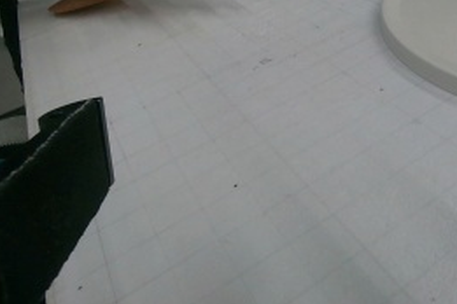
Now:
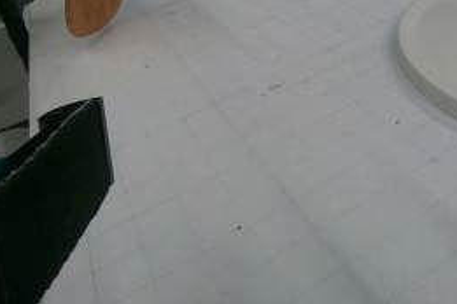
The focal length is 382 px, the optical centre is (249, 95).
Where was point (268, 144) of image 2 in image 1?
[261, 112]
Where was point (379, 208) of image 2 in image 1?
[365, 164]
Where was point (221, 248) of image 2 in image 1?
[219, 204]
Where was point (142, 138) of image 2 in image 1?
[139, 111]
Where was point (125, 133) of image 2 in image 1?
[121, 106]
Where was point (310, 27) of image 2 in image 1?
[298, 5]
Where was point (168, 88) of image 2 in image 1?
[162, 64]
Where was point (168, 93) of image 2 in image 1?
[162, 69]
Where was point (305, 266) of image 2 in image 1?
[298, 216]
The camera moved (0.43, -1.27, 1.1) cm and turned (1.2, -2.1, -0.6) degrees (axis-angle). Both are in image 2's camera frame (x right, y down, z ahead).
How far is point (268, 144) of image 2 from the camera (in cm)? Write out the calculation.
Match in image 1: (261, 112)
Lens distortion: small
With the camera's turn undone = (261, 112) rotated by (-1.2, 2.1, 0.6) degrees = (275, 120)
Disparity in y = 120 − 144 = -24 px
Pixels from centre = 120 − 95 = 25 px
Depth = (focal length × move down − pixels from centre × move ahead) / disparity = (382 × (-1.27) − 25 × 1.1) / (-24) = (-485.14 − 27.5) / (-24) = -512.64 / (-24) = 21.4 cm
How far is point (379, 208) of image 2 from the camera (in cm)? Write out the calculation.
Match in image 1: (365, 164)
Lens distortion: small
With the camera's turn undone = (365, 164) rotated by (-1.2, 2.1, 0.6) degrees = (380, 174)
Disparity in y = 174 − 208 = -34 px
Pixels from centre = 174 − 95 = 79 px
Depth = (focal length × move down − pixels from centre × move ahead) / disparity = (382 × (-1.27) − 79 × 1.1) / (-34) = (-485.14 − 86.9) / (-34) = -572.04 / (-34) = 16.8 cm
